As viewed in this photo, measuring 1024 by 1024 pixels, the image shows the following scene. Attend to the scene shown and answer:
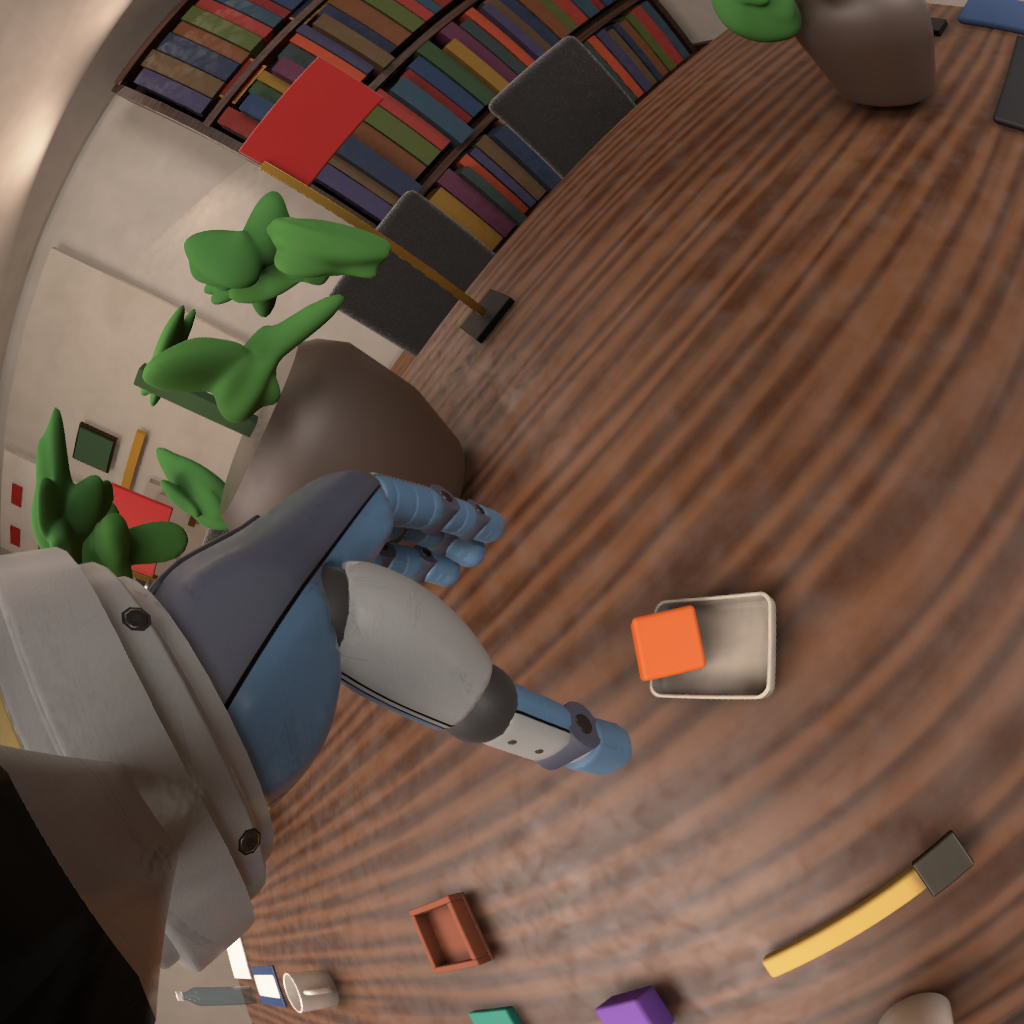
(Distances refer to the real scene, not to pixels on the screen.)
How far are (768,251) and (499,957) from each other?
85.4 centimetres

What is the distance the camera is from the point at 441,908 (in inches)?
15.42

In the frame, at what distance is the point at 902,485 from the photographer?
25.3 centimetres

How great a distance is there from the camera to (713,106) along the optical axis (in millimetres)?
553

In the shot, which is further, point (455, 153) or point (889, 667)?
point (455, 153)

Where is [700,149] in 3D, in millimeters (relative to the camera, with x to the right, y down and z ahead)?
(319, -613, 539)

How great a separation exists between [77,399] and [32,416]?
19.88 inches

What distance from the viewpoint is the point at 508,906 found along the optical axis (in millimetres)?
347

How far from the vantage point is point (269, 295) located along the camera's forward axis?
1.455 feet

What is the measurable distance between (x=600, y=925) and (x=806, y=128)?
40.12 inches

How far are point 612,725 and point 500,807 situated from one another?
0.395m

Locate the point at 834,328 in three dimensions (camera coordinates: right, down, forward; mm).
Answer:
(306, -174, 326)

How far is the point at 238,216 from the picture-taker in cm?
216.8

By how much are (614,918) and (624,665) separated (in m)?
0.246

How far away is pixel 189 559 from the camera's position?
0.064 m

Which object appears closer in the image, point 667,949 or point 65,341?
point 667,949

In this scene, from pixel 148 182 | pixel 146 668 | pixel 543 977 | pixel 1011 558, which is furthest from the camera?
pixel 148 182

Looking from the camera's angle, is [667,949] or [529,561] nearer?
[667,949]

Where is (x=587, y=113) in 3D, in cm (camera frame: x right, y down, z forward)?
(29.4, -155.3, 125.0)

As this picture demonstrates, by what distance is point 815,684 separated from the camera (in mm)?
260

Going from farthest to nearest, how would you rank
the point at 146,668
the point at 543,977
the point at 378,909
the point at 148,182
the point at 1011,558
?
the point at 148,182 > the point at 378,909 > the point at 543,977 > the point at 1011,558 > the point at 146,668

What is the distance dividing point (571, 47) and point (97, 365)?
345.2cm

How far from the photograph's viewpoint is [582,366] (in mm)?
560
